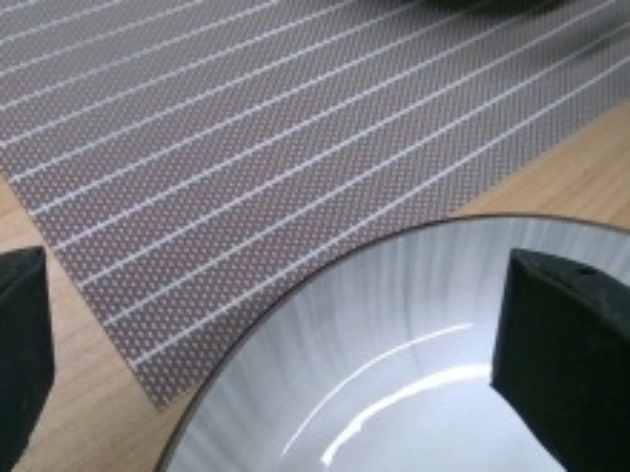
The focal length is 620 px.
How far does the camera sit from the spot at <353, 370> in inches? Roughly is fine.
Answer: 6 inches
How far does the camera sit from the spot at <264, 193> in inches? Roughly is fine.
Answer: 7 inches
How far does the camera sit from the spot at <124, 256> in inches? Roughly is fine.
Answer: 6 inches
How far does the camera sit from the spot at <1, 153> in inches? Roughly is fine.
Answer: 7 inches
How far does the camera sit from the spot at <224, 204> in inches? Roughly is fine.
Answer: 7 inches
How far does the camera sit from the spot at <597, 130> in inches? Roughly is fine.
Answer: 9 inches
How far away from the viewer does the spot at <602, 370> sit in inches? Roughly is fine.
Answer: 3 inches
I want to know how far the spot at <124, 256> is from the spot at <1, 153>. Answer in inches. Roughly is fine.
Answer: 2 inches
